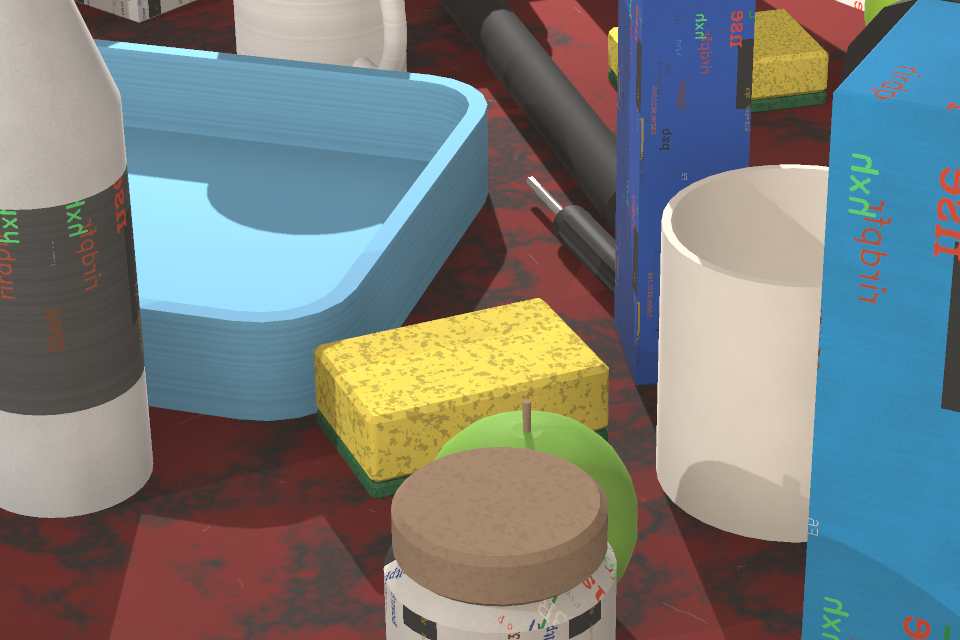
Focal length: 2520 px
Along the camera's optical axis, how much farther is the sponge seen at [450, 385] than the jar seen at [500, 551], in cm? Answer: 23.6
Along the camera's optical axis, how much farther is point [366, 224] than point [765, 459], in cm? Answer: 21.7
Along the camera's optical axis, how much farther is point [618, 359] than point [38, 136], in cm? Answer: 15.5
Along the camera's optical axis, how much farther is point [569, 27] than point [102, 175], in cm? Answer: 42.5
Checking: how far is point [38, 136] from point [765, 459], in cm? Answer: 25.3
